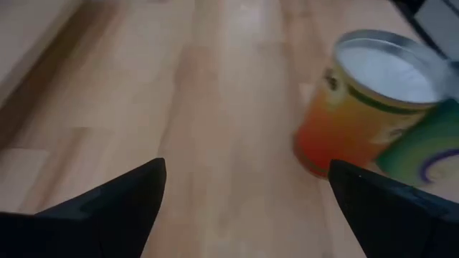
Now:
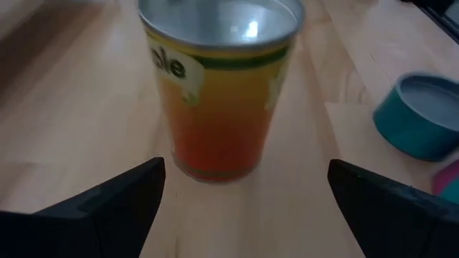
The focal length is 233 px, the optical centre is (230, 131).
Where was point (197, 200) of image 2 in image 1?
[204, 151]
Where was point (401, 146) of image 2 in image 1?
hidden
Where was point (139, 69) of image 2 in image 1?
[155, 58]
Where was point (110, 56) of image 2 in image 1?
[131, 48]
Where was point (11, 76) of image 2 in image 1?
[58, 65]
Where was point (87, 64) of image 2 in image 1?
[113, 55]
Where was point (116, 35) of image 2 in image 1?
[133, 30]
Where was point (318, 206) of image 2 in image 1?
[288, 155]
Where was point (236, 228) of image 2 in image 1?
[230, 167]
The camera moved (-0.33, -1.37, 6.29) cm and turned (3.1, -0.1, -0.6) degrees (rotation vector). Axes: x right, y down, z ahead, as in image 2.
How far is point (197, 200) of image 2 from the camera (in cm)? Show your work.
Same point in image 1: (204, 151)
Lens distortion: small
Without the rotation = (204, 151) rotated by (-3.1, 0.1, 0.6) degrees = (204, 163)
Parallax in y = 163 − 200 = -37 px
Pixels from centre = 163 − 131 = 32 px
Depth = (focal length × move down − pixels from centre × move ahead) ÷ parallax = (233 × (-1.37) − 32 × 6.29) ÷ (-37) = (-319.21 − 201.28) ÷ (-37) = -520.49 ÷ (-37) = 14.1 cm
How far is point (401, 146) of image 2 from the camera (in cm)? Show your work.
Same point in image 1: hidden, so can't triangulate
Depth ≈ 17.2 cm
